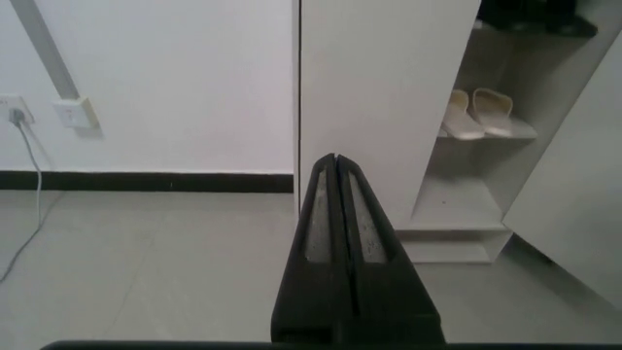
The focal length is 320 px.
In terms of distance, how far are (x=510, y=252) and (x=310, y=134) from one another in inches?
27.11

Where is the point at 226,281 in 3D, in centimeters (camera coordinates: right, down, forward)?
(-19.9, 24.7, 77.5)

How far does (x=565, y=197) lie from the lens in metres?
0.603

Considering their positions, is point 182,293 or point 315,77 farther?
point 182,293

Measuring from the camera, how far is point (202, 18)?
0.692 metres

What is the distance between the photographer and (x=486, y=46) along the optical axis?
73.6 centimetres

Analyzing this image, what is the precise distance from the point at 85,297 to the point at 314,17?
0.788 metres

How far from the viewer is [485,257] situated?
82.4 cm

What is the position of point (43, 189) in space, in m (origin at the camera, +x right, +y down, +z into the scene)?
(-0.820, 0.028, 0.983)

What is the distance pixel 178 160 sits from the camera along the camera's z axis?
0.933 metres

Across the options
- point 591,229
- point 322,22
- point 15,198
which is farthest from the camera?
point 15,198

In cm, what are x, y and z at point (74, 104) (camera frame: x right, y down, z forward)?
(-58.1, -18.7, 78.9)

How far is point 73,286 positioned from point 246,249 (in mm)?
414

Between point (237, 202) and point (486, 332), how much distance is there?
0.715 meters

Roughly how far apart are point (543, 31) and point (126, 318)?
0.947 meters

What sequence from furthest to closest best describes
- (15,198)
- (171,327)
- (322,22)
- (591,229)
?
(15,198), (171,327), (591,229), (322,22)

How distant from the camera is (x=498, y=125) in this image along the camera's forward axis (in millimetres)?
635

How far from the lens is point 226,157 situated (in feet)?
3.034

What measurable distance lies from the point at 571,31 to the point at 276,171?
2.353 ft

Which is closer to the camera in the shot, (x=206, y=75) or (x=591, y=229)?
(x=591, y=229)

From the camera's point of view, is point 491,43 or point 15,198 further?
point 15,198

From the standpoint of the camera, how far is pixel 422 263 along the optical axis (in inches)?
32.55

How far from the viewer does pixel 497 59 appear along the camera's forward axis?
75.4 centimetres
